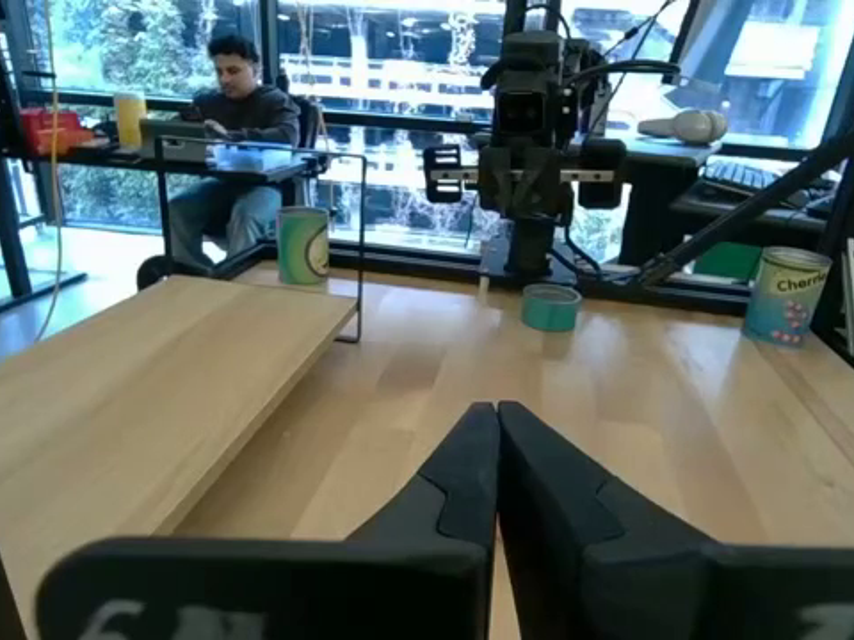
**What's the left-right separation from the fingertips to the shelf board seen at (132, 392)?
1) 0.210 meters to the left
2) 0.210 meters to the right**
1

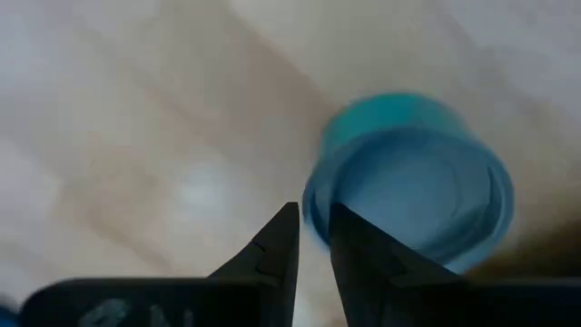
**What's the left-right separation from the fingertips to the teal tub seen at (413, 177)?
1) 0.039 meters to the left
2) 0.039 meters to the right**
2

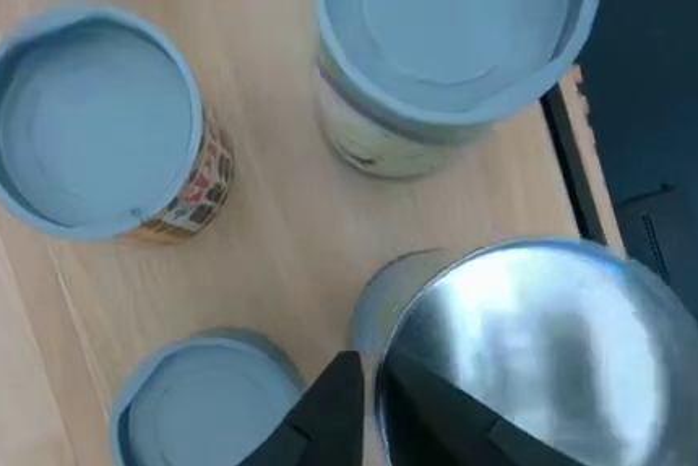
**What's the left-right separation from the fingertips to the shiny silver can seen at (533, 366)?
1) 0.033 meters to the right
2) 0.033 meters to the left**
1

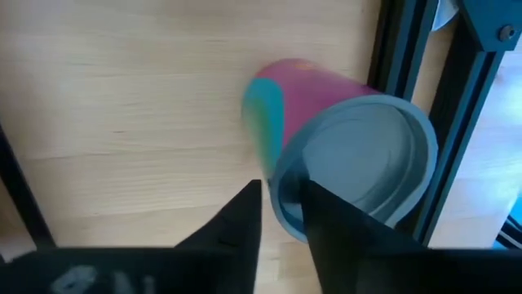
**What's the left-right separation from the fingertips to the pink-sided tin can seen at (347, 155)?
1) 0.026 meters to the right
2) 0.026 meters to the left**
1

